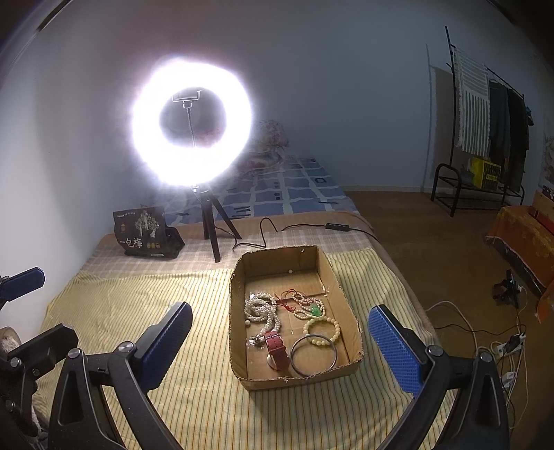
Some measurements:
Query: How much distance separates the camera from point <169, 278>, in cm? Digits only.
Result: 46.8
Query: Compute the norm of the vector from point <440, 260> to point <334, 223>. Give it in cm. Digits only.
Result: 79.0
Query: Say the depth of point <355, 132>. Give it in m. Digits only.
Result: 1.540
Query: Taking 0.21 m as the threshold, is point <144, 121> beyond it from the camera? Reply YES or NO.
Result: YES
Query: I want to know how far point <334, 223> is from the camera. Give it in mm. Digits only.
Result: 648
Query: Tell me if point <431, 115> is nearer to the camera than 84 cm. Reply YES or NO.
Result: NO
